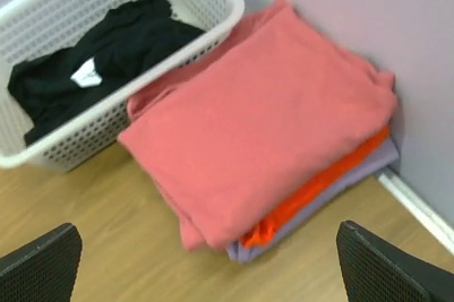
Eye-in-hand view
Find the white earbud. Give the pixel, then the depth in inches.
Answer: I don't see the white earbud anywhere in the frame.
Locate the folded pink-red t-shirt with one point.
Answer: (264, 119)
Point to the lavender cloth.
Answer: (375, 161)
What is the depth value of the white basket at pixel (50, 13)? I need it in inches. Roughly is fine.
Answer: Somewhere near 25 inches.
